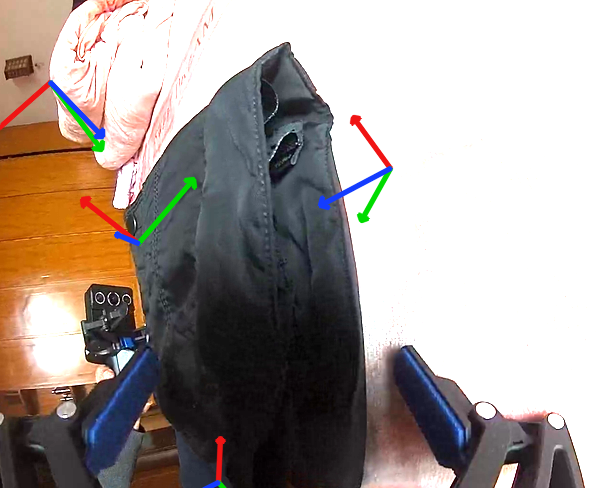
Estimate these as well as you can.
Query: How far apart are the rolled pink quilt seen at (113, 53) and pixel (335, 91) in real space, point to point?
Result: 841 mm
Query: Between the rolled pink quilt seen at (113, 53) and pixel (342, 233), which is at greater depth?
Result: the rolled pink quilt seen at (113, 53)
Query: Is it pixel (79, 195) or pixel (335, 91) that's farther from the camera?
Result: pixel (79, 195)
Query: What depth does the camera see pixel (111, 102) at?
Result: 652 mm
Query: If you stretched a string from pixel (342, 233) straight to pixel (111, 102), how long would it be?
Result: 878 mm
